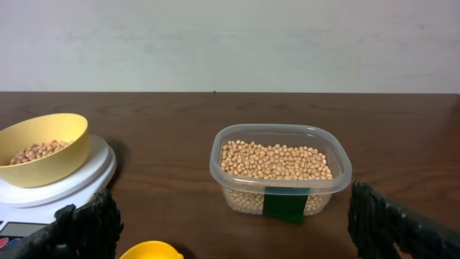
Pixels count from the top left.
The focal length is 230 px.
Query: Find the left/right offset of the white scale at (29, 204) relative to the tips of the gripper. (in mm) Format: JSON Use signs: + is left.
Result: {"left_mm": 235}
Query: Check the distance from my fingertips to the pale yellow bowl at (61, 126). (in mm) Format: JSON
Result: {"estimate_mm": 349}
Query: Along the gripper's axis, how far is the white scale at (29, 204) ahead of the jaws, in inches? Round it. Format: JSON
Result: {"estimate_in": 5}
